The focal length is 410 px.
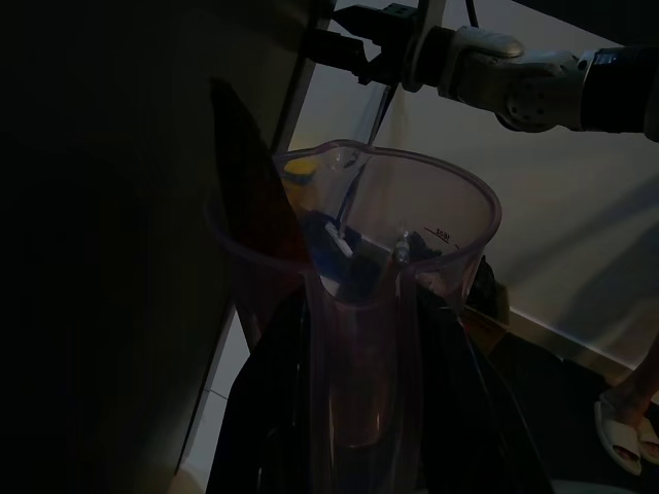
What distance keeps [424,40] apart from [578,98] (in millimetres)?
133

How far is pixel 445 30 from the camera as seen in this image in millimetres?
351

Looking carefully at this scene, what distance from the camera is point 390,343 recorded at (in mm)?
95

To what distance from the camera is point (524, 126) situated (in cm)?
34.9

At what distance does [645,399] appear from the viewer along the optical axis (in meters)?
1.075

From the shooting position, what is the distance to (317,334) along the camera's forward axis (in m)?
0.084

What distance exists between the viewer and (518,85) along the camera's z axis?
13.11 inches

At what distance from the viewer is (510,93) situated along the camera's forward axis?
0.339 m

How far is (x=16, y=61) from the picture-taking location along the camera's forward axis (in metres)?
0.098

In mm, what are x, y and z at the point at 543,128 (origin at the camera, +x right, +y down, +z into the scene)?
(179, -100, 341)

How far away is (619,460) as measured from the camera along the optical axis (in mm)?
1017

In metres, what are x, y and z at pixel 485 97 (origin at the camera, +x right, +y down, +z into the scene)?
(0.135, -0.131, 0.354)

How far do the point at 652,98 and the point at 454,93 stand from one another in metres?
0.145

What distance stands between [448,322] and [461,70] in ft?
1.098

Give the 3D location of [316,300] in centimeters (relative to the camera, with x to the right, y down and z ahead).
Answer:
(-0.3, 1.1, 9.0)

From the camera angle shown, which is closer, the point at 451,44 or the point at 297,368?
the point at 297,368

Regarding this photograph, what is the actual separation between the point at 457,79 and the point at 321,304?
334 mm

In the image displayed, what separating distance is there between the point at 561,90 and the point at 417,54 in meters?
0.120

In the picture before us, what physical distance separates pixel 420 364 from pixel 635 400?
133.7 centimetres
